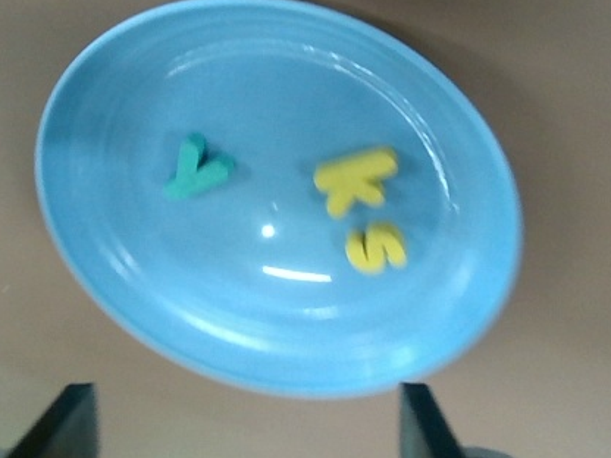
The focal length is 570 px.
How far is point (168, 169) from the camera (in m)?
0.247
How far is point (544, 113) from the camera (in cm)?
20.7
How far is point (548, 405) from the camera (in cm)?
29.2
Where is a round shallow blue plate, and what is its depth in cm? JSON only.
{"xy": [106, 253], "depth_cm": 27.0}
